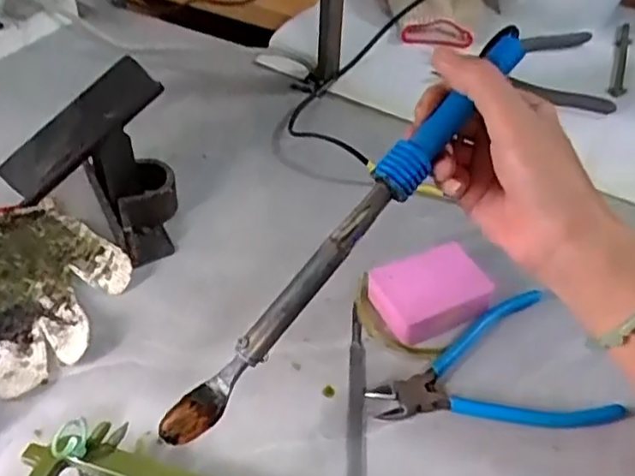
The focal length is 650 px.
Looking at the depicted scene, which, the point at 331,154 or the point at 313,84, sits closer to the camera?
the point at 331,154

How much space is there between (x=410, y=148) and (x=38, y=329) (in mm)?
297

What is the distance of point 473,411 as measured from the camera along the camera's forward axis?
15.91 inches

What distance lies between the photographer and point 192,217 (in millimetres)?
556

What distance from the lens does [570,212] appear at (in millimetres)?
344

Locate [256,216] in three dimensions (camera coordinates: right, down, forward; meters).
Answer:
(-0.052, -0.019, 0.556)

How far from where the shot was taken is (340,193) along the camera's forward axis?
0.58 metres

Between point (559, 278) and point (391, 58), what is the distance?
0.52m

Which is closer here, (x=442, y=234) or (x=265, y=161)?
(x=442, y=234)

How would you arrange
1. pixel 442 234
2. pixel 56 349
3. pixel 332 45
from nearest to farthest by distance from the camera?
1. pixel 56 349
2. pixel 442 234
3. pixel 332 45

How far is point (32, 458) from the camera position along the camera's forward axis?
1.176ft

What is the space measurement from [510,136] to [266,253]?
253 mm

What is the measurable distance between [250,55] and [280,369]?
0.44m

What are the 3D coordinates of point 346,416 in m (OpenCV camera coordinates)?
(0.018, 0.113, 0.412)

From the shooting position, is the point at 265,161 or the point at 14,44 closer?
the point at 265,161

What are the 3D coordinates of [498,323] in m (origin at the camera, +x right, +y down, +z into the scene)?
(0.123, 0.058, 0.444)

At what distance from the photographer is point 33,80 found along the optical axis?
78.3 cm

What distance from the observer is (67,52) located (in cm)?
80.9

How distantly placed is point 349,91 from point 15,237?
0.36m

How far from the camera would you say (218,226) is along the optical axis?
55.3 centimetres

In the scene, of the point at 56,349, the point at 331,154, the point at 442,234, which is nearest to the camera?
the point at 56,349

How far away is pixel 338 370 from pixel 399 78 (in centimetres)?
51.1

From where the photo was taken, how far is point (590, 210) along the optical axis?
1.136 ft
